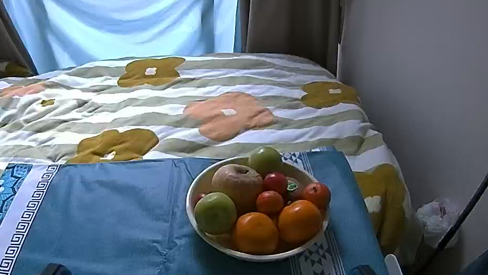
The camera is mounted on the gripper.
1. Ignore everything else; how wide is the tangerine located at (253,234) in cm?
Around 5.7 cm
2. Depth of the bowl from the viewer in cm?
Around 48.1 cm
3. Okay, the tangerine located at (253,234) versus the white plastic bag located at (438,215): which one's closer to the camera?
The tangerine
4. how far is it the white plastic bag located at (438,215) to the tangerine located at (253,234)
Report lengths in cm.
Around 74.0 cm
